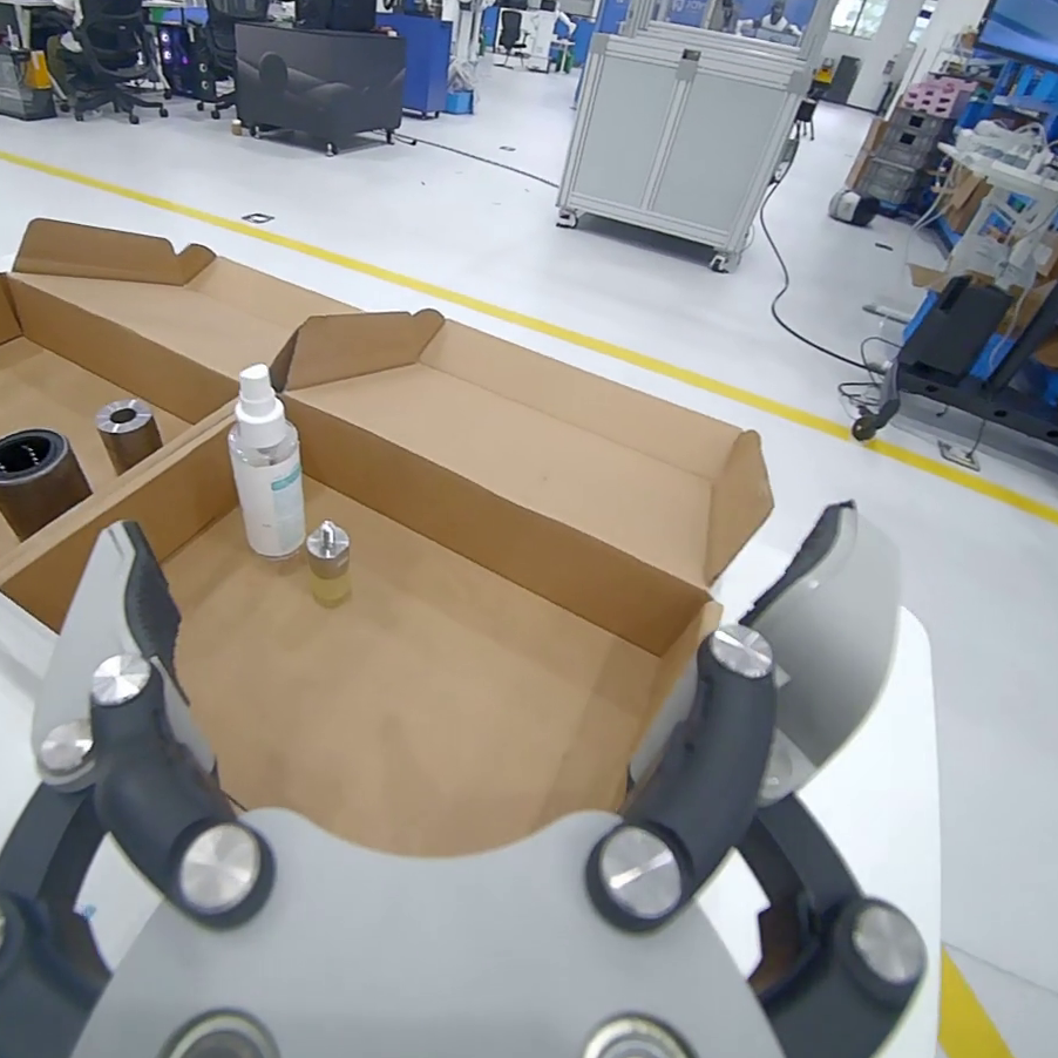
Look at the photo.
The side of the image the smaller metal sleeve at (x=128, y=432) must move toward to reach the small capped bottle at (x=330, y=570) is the right.
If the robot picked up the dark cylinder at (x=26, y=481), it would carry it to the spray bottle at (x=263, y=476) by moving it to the right in the frame.
